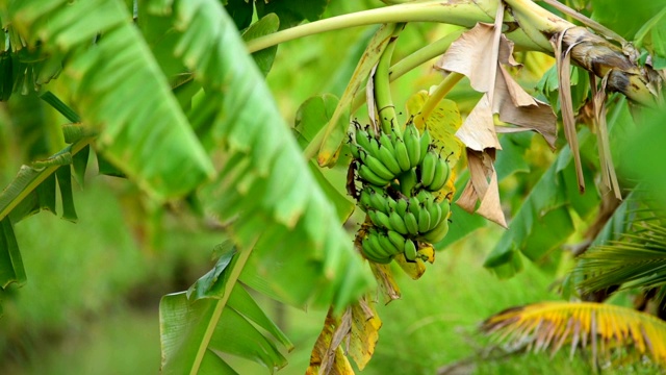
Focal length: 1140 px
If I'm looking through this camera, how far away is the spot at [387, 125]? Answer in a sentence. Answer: The camera is 10.7 ft from the spot at [387, 125].
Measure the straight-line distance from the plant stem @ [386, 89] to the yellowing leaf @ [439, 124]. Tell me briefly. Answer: 1.2 ft or so.
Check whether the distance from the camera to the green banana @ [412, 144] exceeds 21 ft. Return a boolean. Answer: false
